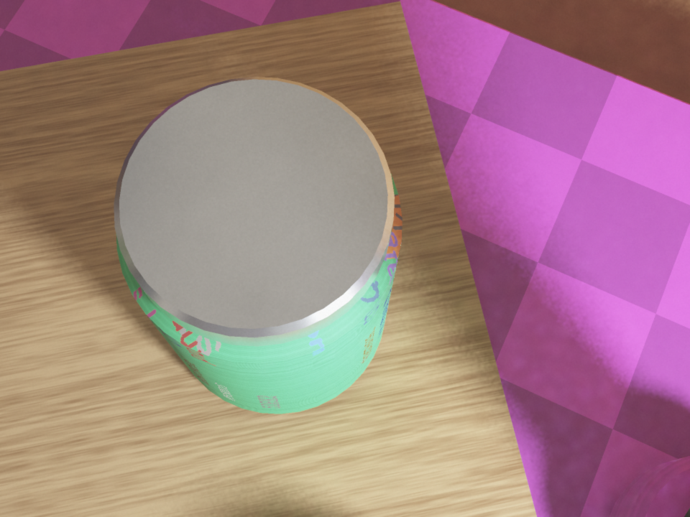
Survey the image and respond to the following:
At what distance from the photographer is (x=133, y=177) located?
0.263 metres

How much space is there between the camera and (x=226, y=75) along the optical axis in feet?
1.362

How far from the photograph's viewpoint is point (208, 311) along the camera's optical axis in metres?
0.250

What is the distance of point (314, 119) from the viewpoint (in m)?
0.269

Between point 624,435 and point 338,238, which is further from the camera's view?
point 624,435

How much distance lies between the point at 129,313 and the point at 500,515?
0.173 meters

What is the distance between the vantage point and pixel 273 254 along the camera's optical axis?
25.6 cm

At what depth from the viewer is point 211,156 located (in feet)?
0.869

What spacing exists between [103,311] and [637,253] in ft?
0.752

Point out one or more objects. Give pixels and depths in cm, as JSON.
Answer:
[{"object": "jar", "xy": [261, 240], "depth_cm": 25.7}]

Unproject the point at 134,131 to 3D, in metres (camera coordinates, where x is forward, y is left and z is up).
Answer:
(0.406, 0.095, 0.057)

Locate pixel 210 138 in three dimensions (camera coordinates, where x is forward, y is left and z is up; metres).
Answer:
(0.267, 0.040, 0.036)

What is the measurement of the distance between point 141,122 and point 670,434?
0.263 metres

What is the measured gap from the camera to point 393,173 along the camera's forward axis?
40.1cm

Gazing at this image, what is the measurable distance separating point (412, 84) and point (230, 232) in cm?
18.4

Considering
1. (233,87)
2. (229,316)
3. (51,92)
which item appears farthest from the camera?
(51,92)

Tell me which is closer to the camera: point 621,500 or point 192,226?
point 192,226

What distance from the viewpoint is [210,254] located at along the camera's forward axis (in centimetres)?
25.5
